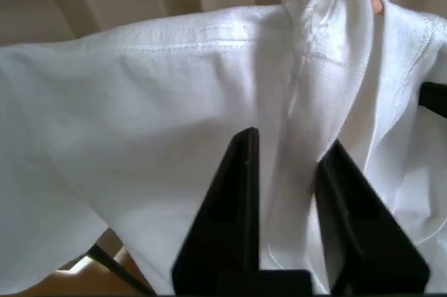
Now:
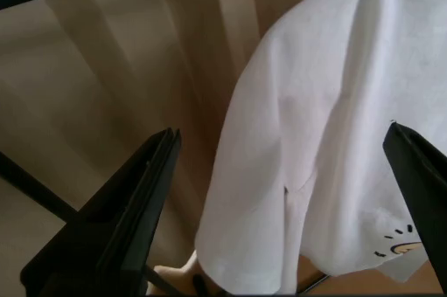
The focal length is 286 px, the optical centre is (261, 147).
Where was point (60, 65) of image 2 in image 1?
[42, 27]
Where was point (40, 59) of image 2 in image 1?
[21, 17]
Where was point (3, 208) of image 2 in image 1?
out of view
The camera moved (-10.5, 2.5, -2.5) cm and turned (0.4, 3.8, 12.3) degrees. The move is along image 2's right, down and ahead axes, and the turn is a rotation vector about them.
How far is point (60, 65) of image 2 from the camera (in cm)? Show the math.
Match in image 1: (42, 27)
Lens distortion: small
With the camera's turn undone = (42, 27) rotated by (-0.4, -3.8, -12.3) degrees = (-11, 77)
Disparity in x = -11 - 60 = -71 px
Pixels from centre = -11 - 261 = -272 px
Depth = (focal length * move right - pixels from centre * move ahead) / disparity = (286 * (-10.5) - (-272) * (-2.5)) / (-71) = (-3003 - 680) / (-71) = -3683 / (-71) = 51.9 cm
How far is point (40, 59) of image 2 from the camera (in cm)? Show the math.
Match in image 1: (21, 17)
Lens distortion: small
With the camera's turn undone = (21, 17) rotated by (-0.4, -3.8, -12.3) degrees = (-37, 71)
Disparity in x = -37 - 40 = -77 px
Pixels from centre = -37 - 261 = -298 px
Depth = (focal length * move right - pixels from centre * move ahead) / disparity = (286 * (-10.5) - (-298) * (-2.5)) / (-77) = (-3003 - 745) / (-77) = -3748 / (-77) = 48.7 cm
